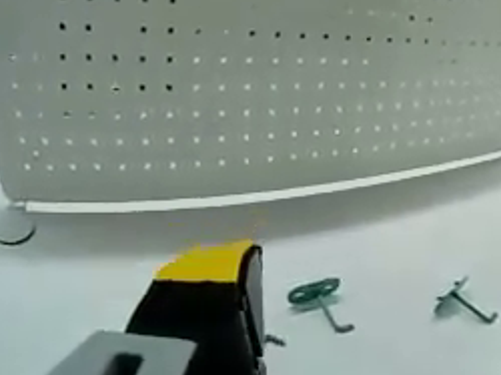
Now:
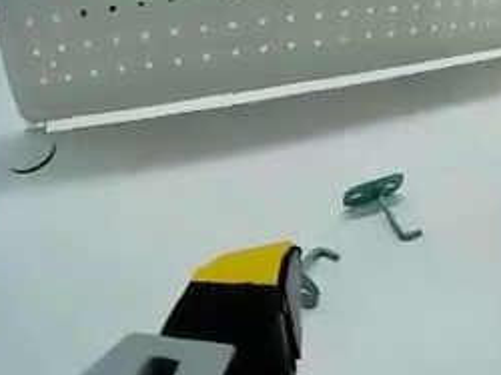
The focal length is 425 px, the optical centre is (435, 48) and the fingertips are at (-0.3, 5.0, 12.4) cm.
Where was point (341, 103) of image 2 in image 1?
[290, 213]
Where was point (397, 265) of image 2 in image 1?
[335, 357]
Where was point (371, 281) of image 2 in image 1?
[313, 369]
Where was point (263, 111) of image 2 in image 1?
[220, 215]
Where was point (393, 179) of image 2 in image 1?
[331, 282]
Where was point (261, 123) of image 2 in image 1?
[217, 225]
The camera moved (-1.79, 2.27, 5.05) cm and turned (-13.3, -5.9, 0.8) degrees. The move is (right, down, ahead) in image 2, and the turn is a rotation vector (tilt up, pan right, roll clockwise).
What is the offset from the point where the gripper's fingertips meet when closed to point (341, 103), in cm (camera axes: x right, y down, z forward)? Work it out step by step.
In image 1: (290, 213)
Lens distortion: too large to triangulate
Depth by eye ~ 38.1 cm
Right of the camera ~ -8.6 cm
Down from the camera ~ 5.0 cm
Offset = (right, down, depth) - fingertips = (-8.6, 5.0, 38.1) - (-0.3, 5.0, 12.4) = (-8.3, 0.0, 25.7) cm
Between the fingers? no
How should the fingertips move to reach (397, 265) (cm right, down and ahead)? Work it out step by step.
In image 1: (335, 357)
Lens distortion: too large to triangulate
Depth by eye ~ 22.3 cm
Right of the camera ~ -2.2 cm
Down from the camera ~ 12.6 cm
Offset = (right, down, depth) - fingertips = (-2.2, 12.6, 22.3) - (-0.3, 5.0, 12.4) = (-1.9, 7.6, 9.9) cm
Between the fingers? no
